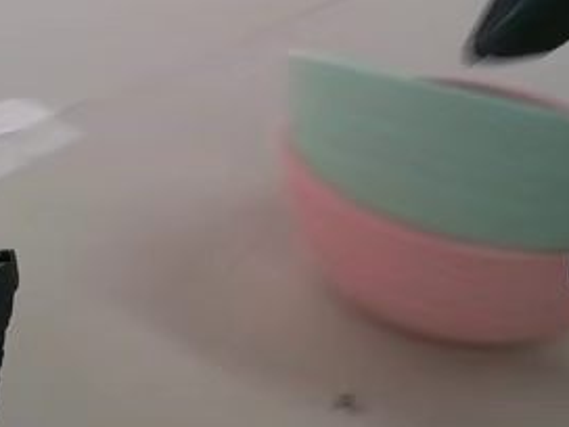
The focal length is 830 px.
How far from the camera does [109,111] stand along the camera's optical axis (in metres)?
0.42

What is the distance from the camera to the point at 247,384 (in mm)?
260

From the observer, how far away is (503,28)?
0.25 metres

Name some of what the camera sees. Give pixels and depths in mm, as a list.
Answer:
- pink bowl [442, 289]: 247 mm

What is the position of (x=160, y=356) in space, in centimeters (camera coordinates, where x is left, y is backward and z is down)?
(4.1, -26.6, 4.7)

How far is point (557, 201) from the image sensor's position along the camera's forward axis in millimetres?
223

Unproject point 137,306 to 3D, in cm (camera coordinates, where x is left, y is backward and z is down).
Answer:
(5.2, -28.8, 3.3)

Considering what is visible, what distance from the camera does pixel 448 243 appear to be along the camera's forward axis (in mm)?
237

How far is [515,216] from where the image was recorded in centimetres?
22.8

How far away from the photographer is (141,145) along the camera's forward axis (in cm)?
39.2

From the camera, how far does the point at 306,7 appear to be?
615mm
